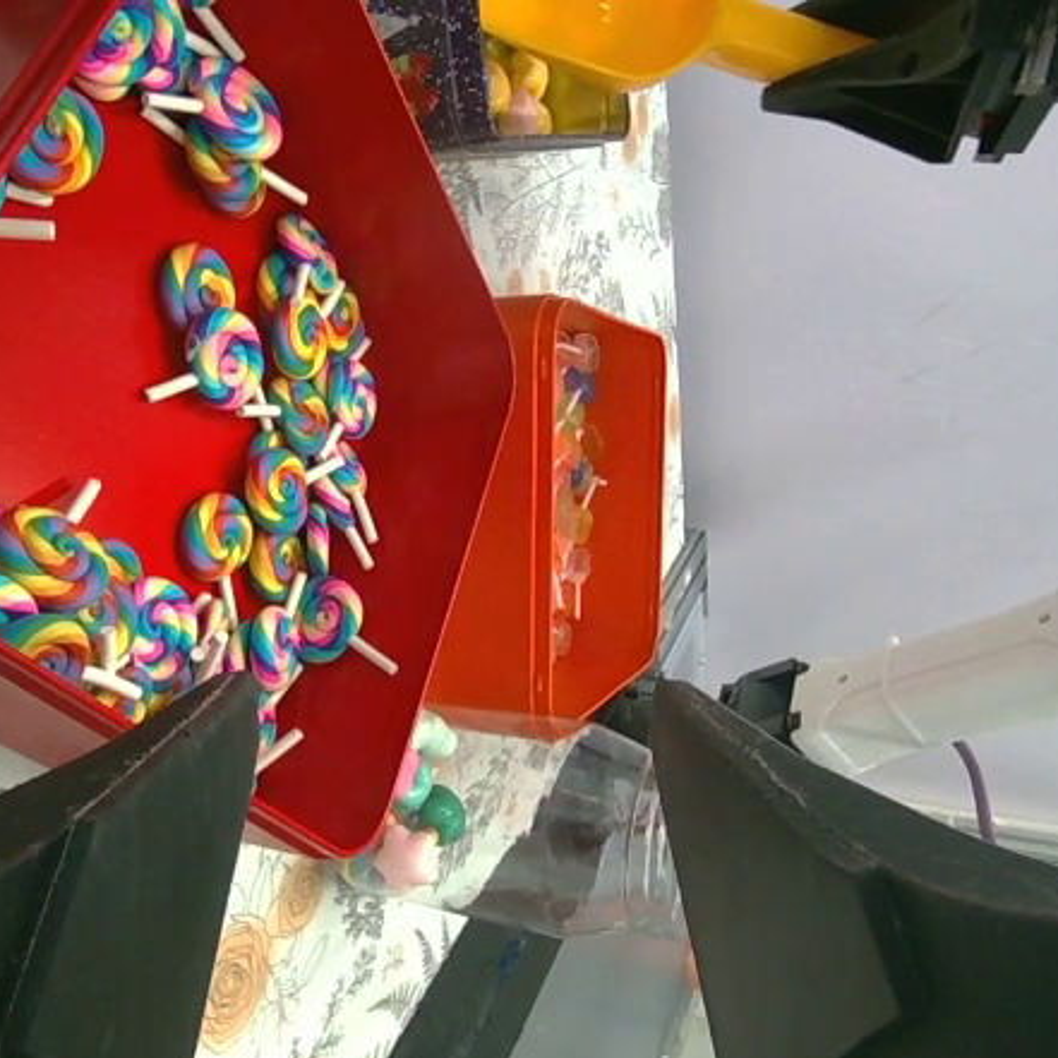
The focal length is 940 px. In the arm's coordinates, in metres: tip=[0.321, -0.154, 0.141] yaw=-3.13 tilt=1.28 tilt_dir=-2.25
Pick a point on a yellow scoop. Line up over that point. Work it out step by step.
Yellow scoop: pixel (627, 46)
Going straight down, the gripper lands at: (24, 661)
Offset right in the image ≈ 0.217 m
Offset up in the image ≈ 0.211 m
Image right, in the arm's axes = (cos(yaw), sin(yaw)) = (cos(-3.13), sin(-3.13)) = (-1.000, -0.012)
Image up, in the arm's axes = (-sin(yaw), cos(yaw)) = (0.012, -1.000)
Move = offset right × image right + offset up × image up = 0.217 × (-1.000, -0.012) + 0.211 × (0.012, -1.000) = (-0.214, -0.214) m
Target = tip + move = (0.321, -0.154) + (-0.214, -0.214) = (0.107, -0.368) m
Distance to move = √((-0.214)² + (-0.214)²) = 0.303 m
Lined up already (within 0.02 m)? 0.303 ≥ 0.02, so no
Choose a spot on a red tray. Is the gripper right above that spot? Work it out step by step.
Red tray: pixel (51, 337)
Going straight down, the gripper lands at: (24, 661)
Offset right in the image ≈ 0.028 m
Offset up in the image ≈ 0.073 m
Image right, in the arm's axes = (cos(yaw), sin(yaw)) = (cos(-3.13), sin(-3.13)) = (-1.000, -0.012)
Image up, in the arm's axes = (-sin(yaw), cos(yaw)) = (0.012, -1.000)
Move = offset right × image right + offset up × image up = 0.028 × (-1.000, -0.012) + 0.073 × (0.012, -1.000) = (-0.027, -0.073) m
Target = tip + move = (0.321, -0.154) + (-0.027, -0.073) = (0.294, -0.227) m
Distance to move = √((-0.027)² + (-0.073)²) = 0.078 m
Lined up (within 0.02 m)? 0.078 ≥ 0.02, so no
